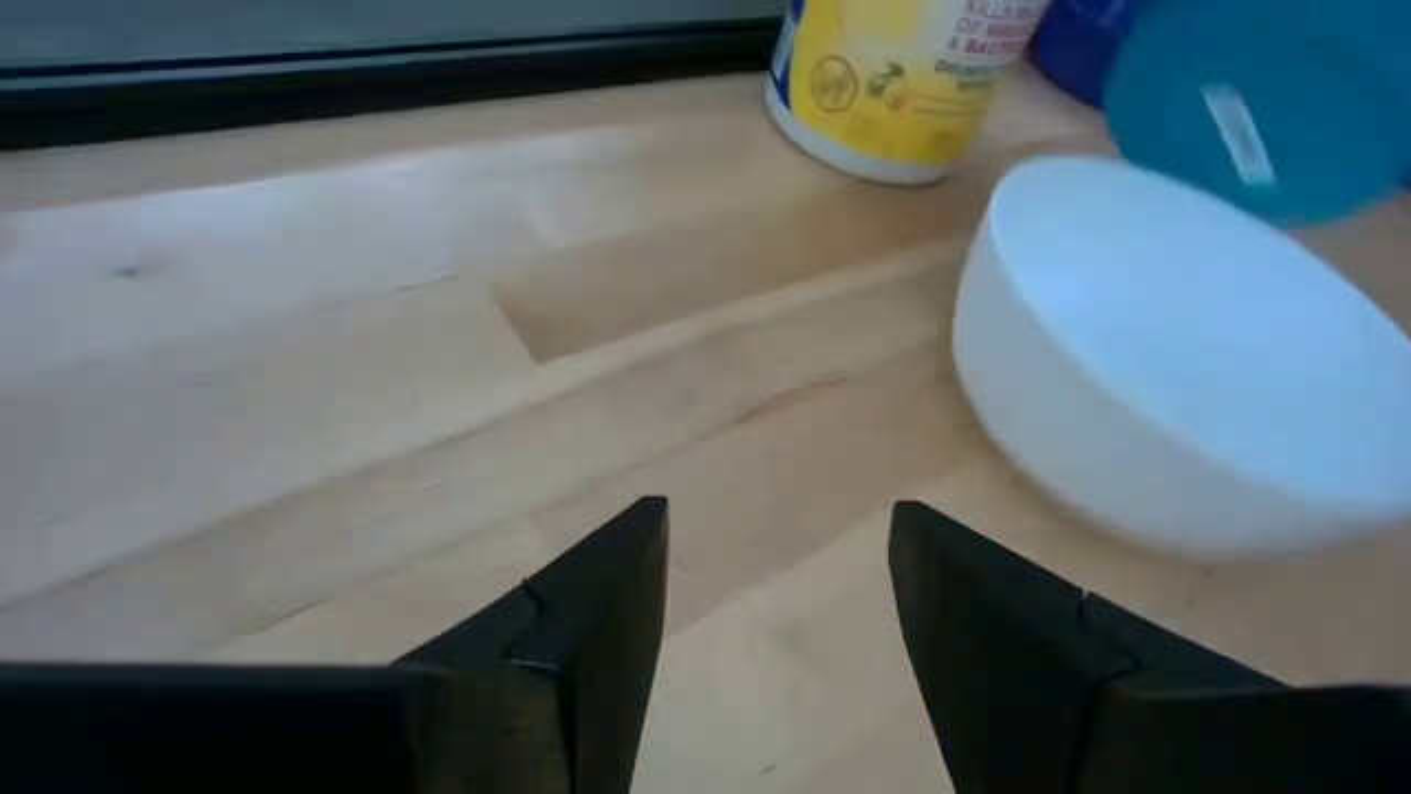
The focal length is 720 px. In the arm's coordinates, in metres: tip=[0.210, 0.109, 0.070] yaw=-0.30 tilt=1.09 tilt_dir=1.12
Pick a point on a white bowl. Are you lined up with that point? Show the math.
White bowl: pixel (1182, 365)
Going straight down, the gripper lands at: (664, 696)
Gap right in the picture ~ 0.170 m
Gap up in the picture ~ 0.116 m
Picture right, in the arm's axes = (cos(yaw), sin(yaw)) = (cos(-0.30), sin(-0.30)) = (0.955, -0.296)
Picture up, in the arm's axes = (-sin(yaw), cos(yaw)) = (0.296, 0.955)
Move = gap right * picture right + gap up * picture up = 0.170 * (0.955, -0.296) + 0.116 * (0.296, 0.955) = (0.197, 0.060) m
Target = tip + move = (0.210, 0.109) + (0.197, 0.060) = (0.407, 0.169) m
Length of the move = sqrt(0.197**2 + 0.060**2) = 0.206 m
Lined up (within 0.02 m)? 0.206 >= 0.02, so no
